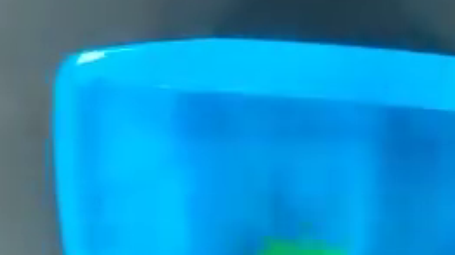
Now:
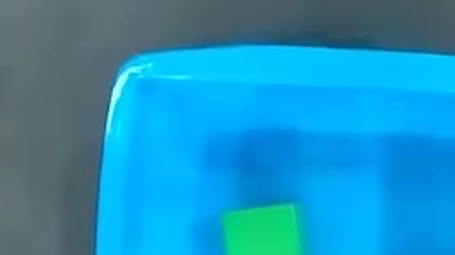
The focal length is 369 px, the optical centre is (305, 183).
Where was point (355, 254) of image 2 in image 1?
[347, 239]
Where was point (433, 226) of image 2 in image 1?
[435, 214]
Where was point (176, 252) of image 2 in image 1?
[156, 237]
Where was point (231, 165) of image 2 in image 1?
[213, 138]
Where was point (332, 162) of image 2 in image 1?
[326, 137]
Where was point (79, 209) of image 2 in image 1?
hidden
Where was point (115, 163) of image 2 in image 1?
[71, 176]
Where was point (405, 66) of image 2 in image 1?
[414, 75]
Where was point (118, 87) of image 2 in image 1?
[63, 90]
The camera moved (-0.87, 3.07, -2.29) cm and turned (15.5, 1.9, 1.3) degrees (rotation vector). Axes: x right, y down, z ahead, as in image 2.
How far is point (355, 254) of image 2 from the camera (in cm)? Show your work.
In image 1: (347, 239)
Lens distortion: small
Corrected for the turn = (347, 239) rotated by (-15.5, -1.9, -1.3) degrees = (340, 347)
Parallax in y = 347 − 254 = 93 px
Pixels from centre = 347 − 183 = 164 px
Depth = (focal length × move down − pixels from centre × move ahead) / parallax = (369 × 3.07 − 164 × (-2.29)) / 93 = (1132.83 − (-375.56)) / 93 = 1508.39 / 93 = 16.2 cm
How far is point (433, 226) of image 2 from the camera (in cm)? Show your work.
In image 1: (435, 214)
Lens distortion: too large to triangulate
Depth by eye ≈ 16.1 cm
